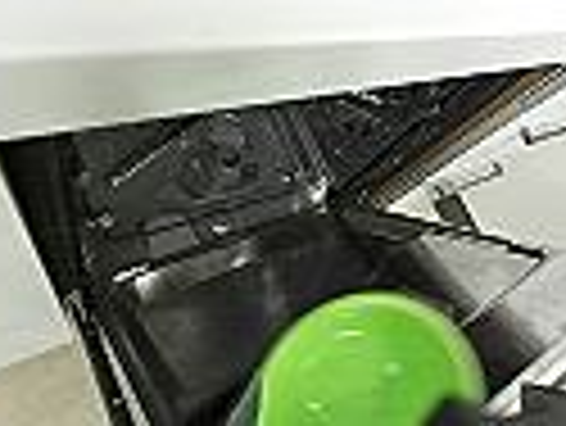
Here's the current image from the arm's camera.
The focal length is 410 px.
### Identify the one closer to the camera: pixel <201, 138> or pixel <446, 124>. Answer in a sentence.
When pixel <201, 138> and pixel <446, 124> are compared by distance to the camera, the closer is pixel <446, 124>.

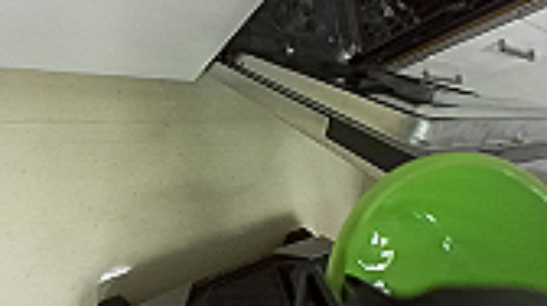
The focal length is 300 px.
### Identify the one closer to the camera: pixel <4, 242> or pixel <336, 196>. Answer in a sentence.
When pixel <4, 242> and pixel <336, 196> are compared by distance to the camera, the closer is pixel <4, 242>.

